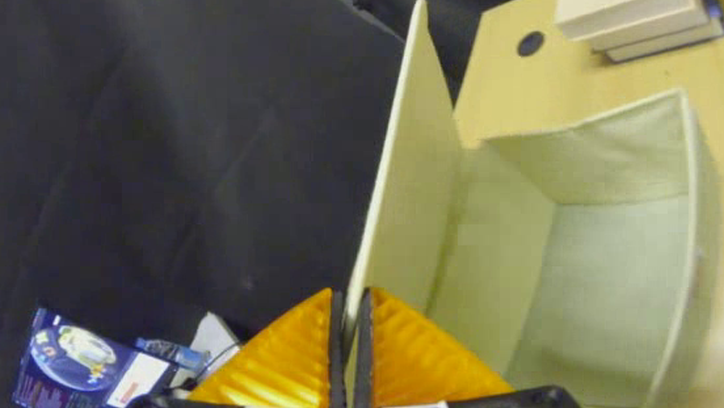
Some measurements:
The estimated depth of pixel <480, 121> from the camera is 26 in.
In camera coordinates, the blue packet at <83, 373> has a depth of 27 in.
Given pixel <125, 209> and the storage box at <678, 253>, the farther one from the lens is pixel <125, 209>.
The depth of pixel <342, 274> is 43 in.
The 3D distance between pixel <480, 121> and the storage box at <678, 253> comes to 17 in.
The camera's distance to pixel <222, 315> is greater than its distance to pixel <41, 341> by 15 in.
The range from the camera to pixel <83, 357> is 27 in.
